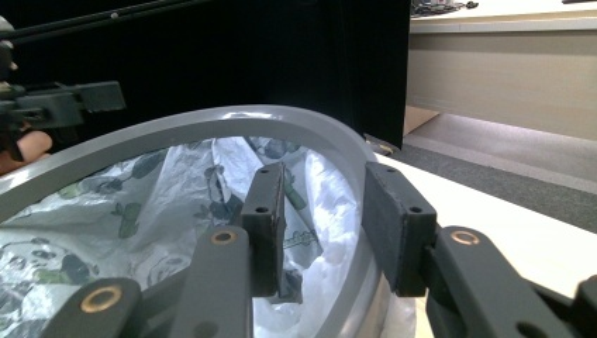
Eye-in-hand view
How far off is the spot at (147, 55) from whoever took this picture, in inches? ~46.0 inches
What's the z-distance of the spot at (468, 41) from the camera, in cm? ~140.7 centimeters
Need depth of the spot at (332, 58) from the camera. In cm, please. ~169.6 centimeters
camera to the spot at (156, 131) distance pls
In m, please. ~0.248 meters
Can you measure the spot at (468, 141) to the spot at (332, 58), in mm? ~957 millimeters
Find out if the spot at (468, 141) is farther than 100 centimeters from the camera yes
